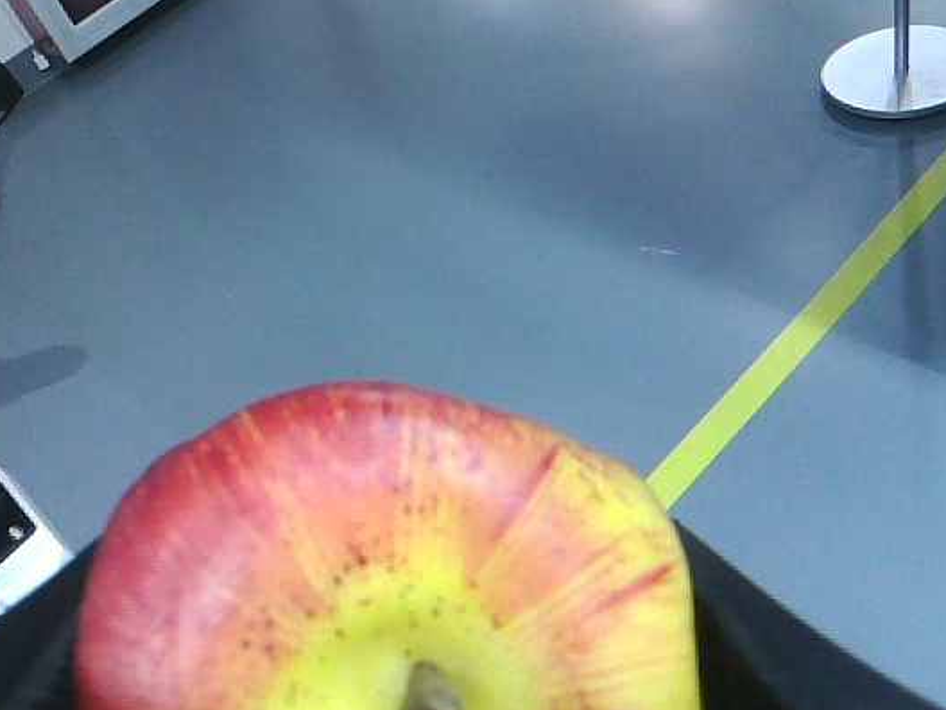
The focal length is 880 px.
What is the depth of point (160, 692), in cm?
8.2
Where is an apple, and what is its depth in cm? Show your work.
Pixel: (378, 597)
Edge pixels: (85, 597), (690, 597)
Apparent span = 690 - 85 = 605 px
Physical span: about 6.0 cm
Distance = focal length * physical span / apparent span = 880 * 6.0 / 605 = 8.7 cm
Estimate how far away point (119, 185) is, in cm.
252.2
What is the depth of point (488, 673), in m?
0.087
